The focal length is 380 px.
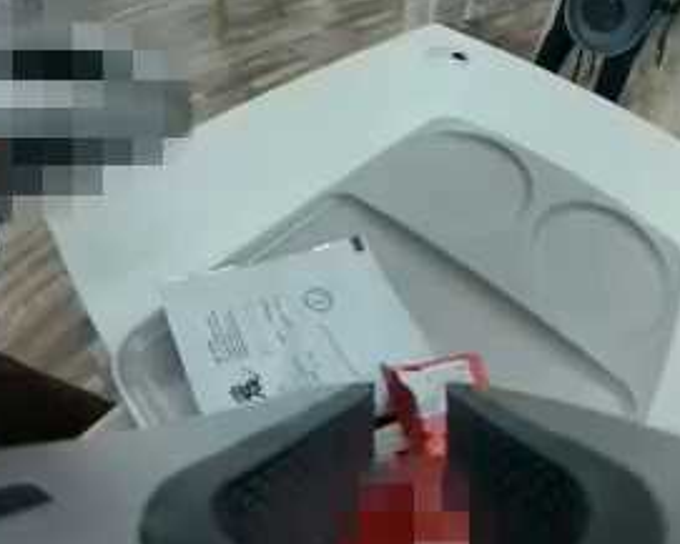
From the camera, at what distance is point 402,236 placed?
0.190 metres

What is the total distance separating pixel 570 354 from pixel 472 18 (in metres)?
2.754

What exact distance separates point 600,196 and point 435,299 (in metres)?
0.128

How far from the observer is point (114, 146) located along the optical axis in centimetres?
14.1

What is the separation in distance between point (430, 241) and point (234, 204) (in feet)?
0.637

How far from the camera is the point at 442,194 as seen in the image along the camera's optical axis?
0.665 ft

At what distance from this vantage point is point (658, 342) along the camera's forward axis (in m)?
0.147

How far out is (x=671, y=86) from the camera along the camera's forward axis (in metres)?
1.754

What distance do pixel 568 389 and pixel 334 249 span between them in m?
0.123

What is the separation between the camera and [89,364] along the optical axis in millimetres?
1034

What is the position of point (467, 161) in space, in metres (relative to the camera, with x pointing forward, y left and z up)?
(0.217, -0.079, 0.067)

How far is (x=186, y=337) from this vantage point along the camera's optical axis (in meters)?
0.141

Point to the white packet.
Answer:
(264, 327)

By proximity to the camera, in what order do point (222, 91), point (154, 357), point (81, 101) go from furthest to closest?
point (222, 91) → point (154, 357) → point (81, 101)

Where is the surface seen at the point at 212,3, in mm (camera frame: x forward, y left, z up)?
(2364, 1040, 1929)

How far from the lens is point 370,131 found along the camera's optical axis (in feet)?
1.197

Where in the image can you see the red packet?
(425, 392)

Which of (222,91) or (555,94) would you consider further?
(222,91)
